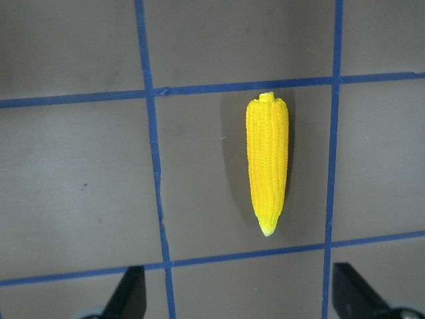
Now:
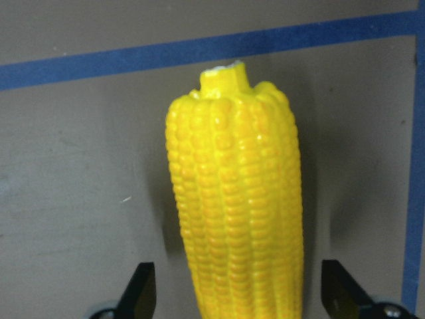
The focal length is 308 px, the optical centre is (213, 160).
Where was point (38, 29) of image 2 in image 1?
[203, 75]
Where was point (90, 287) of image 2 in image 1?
[203, 174]
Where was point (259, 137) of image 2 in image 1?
[278, 114]
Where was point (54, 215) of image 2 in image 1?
[195, 142]
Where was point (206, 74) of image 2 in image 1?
[262, 94]
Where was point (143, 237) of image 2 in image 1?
[227, 154]
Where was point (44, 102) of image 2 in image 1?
[201, 99]
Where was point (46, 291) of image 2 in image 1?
[186, 174]
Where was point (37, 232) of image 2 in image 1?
[188, 149]
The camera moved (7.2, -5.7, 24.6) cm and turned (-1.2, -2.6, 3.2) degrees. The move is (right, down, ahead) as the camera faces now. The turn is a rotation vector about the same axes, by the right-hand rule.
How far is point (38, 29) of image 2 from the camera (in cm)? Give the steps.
In image 1: (203, 75)
Lens distortion: small
Without the rotation = (203, 75) rotated by (1.2, 2.6, -3.2) degrees = (212, 68)
Shift in x = 212 - 38 = 174 px
Pixels from centre = 212 - 213 = -1 px
Depth = (focal length * move right - pixels from centre * move ahead) / shift = (308 * 7.2 - (-1) * 24.6) / 174 = (2217.6 - (-24.6)) / 174 = 2242.2 / 174 = 12.9 cm
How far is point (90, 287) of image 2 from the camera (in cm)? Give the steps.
In image 1: (203, 174)
Lens distortion: small
Without the rotation = (203, 174) rotated by (1.2, 2.6, -3.2) degrees = (218, 168)
Shift in x = 218 - 90 = 128 px
Pixels from centre = 218 - 213 = 5 px
Depth = (focal length * move right - pixels from centre * move ahead) / shift = (308 * 7.2 - 5 * 24.6) / 128 = (2217.6 - 123) / 128 = 2094.6 / 128 = 16.4 cm
